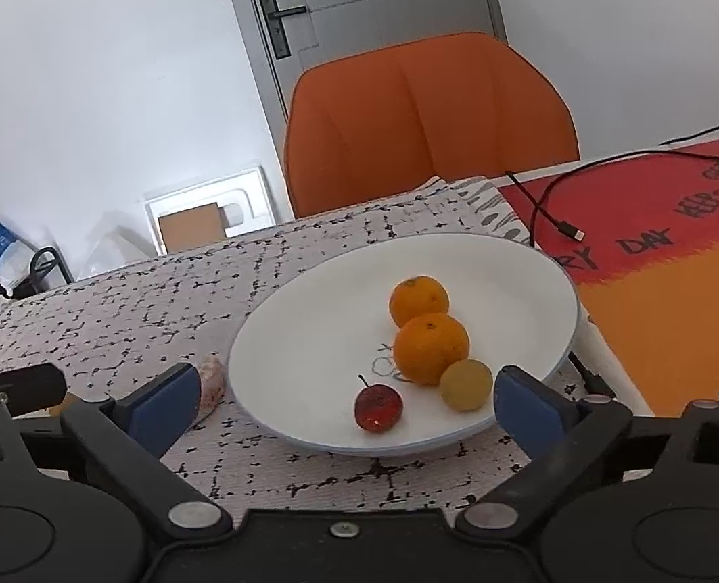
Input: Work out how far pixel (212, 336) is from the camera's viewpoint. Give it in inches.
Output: 15.3 in
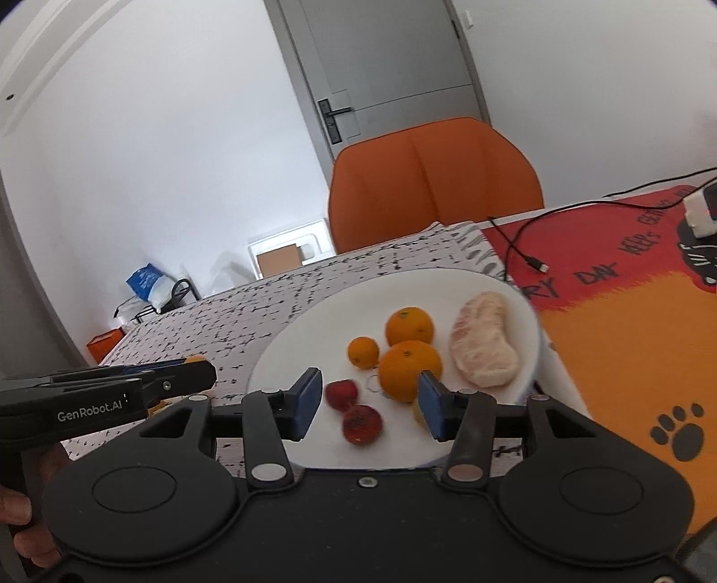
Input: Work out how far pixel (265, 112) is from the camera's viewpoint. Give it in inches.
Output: 56.6 in
